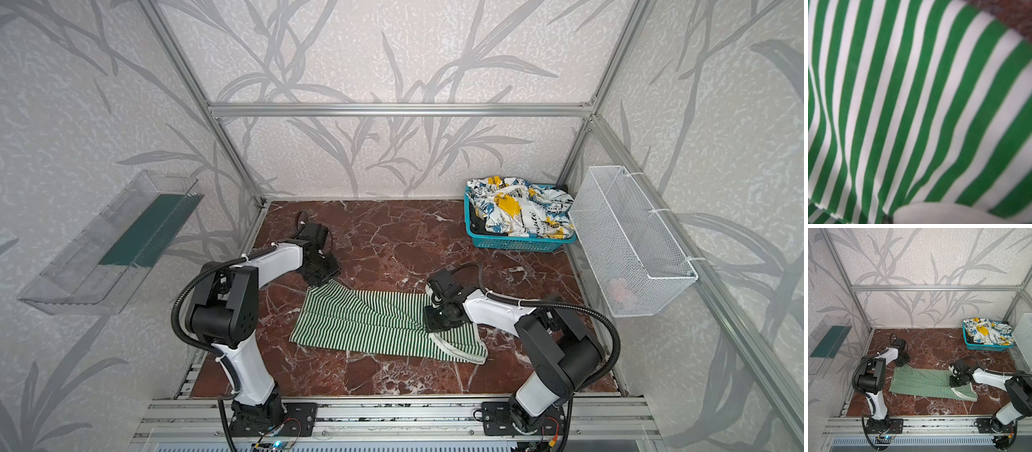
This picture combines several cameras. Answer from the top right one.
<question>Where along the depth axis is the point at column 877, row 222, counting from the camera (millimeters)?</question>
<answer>~97 mm</answer>
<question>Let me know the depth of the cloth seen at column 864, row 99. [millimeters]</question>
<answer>~82 mm</answer>
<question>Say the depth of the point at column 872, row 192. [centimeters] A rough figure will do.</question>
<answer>~9 cm</answer>
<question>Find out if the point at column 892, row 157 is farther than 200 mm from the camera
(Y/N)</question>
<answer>N</answer>
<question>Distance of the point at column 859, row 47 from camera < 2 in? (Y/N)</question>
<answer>N</answer>
